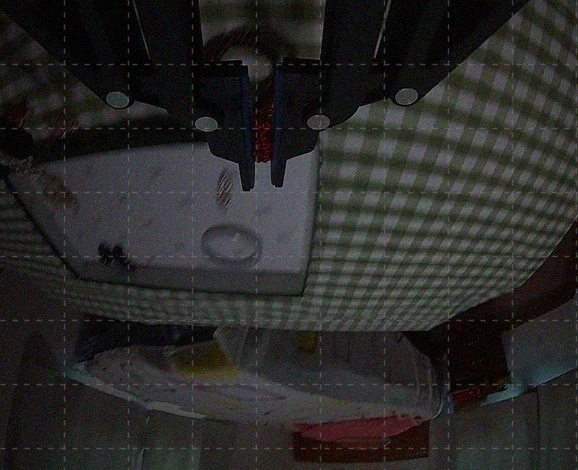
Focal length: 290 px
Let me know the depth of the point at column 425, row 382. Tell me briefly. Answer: The depth is 145.9 centimetres.
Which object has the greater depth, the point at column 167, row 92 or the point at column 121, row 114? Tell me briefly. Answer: The point at column 121, row 114 is further away.
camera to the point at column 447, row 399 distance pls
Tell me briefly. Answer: I'd say 168.9 centimetres.
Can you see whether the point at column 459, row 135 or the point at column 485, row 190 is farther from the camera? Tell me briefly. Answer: The point at column 485, row 190 lies farther out.
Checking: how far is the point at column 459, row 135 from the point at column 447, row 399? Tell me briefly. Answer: 227.9 centimetres
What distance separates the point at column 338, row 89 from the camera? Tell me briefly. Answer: The depth is 6.5 centimetres.
